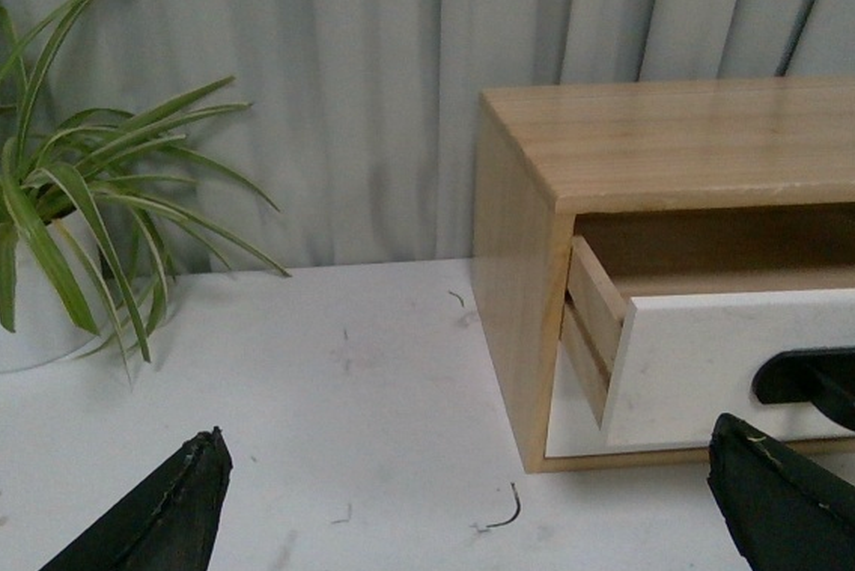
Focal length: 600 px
In this image, is the drawer at (736, 362) less than 100 mm from the tips of the fingers? (yes/no)
Answer: no
